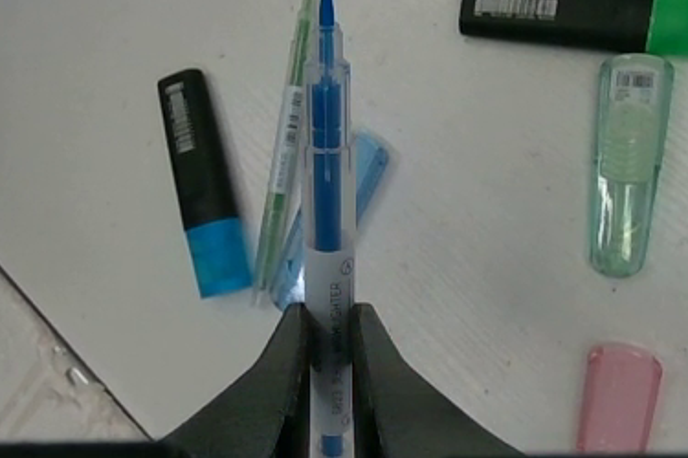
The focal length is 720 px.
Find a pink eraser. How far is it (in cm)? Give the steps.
Position in the image: (619, 398)
Endpoints: (581, 395), (656, 406)
Apparent size = √((656 - 581)² + (406 - 395)²) = 76 px
True size ≈ 2.7 cm
Depth = focal length · true size / apparent size = 720 · 2.7 / 76 = 25.6 cm
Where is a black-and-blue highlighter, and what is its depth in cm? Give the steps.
Position in the image: (200, 207)
Endpoints: (179, 71), (229, 291)
Apparent size = √((229 - 179)² + (291 - 71)²) = 226 px
True size ≈ 10.4 cm
Depth = focal length · true size / apparent size = 720 · 10.4 / 226 = 33.1 cm
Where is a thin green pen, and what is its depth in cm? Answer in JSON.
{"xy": [285, 156], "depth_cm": 32.7}
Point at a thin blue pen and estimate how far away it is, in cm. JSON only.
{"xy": [327, 119], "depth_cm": 12.2}
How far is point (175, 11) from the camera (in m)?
0.35
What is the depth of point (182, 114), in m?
0.33
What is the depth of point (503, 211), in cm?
29.9
